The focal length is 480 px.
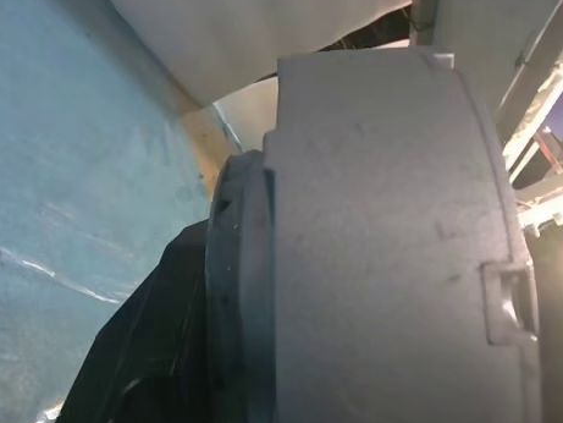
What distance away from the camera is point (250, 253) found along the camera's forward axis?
6.8 centimetres

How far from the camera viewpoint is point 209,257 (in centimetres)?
7.1

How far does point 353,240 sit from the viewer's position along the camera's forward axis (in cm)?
6.1

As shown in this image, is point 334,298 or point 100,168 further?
point 100,168

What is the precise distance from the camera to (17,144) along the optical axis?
0.847ft

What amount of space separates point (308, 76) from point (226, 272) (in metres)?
0.031

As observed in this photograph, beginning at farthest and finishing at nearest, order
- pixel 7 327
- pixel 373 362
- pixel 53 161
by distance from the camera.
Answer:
pixel 53 161, pixel 7 327, pixel 373 362

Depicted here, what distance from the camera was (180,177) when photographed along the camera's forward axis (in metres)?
0.542

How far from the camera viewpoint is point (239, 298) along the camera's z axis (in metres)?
0.067

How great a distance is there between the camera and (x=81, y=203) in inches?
11.62

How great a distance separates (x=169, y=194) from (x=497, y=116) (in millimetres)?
405

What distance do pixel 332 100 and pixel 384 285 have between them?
2.7 centimetres

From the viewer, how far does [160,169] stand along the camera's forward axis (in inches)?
19.20

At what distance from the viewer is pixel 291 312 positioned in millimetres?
59

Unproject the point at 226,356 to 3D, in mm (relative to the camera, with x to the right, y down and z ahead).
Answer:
(-8, 20, 67)

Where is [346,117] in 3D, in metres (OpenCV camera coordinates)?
(0.009, -0.013, 0.067)

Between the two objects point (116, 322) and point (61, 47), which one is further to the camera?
point (61, 47)

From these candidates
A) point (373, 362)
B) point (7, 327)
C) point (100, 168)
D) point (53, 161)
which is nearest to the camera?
point (373, 362)

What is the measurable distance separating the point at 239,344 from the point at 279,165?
0.025 m

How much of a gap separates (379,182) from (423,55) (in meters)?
0.025

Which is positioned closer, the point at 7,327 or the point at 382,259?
the point at 382,259

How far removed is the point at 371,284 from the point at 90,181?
0.300 metres

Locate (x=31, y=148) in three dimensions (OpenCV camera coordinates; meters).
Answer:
(-0.141, -0.035, 0.270)
